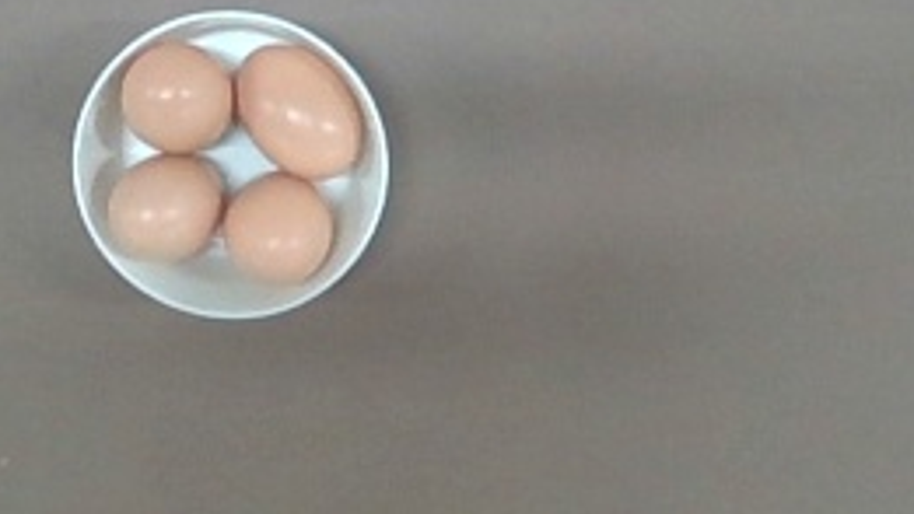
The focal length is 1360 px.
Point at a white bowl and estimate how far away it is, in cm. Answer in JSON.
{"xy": [204, 288], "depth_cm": 52.6}
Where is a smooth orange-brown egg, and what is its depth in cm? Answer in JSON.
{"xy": [281, 218], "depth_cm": 51.4}
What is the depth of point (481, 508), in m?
0.58
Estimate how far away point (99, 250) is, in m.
0.56
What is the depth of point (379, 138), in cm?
51.7
